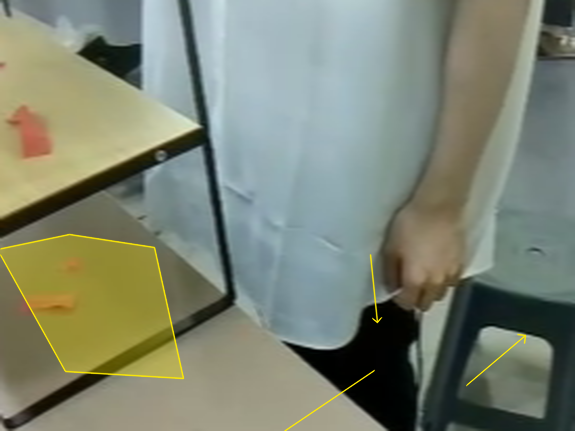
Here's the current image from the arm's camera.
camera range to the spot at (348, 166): 70.7 cm
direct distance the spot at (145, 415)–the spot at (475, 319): 94.6 cm
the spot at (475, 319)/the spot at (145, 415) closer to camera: The spot at (145, 415)
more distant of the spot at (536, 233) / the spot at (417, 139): The spot at (536, 233)
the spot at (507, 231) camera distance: 142.6 cm
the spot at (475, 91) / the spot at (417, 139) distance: 8.4 cm
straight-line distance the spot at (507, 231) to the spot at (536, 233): 5.9 cm
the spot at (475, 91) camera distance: 63.9 cm
